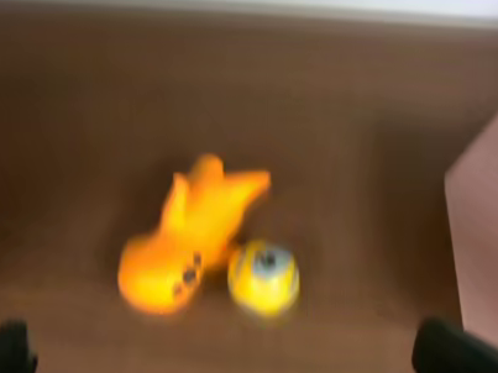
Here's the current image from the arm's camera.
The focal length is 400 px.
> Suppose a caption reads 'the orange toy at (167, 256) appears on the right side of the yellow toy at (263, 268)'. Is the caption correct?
No.
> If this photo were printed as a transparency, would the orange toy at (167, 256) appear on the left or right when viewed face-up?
Left.
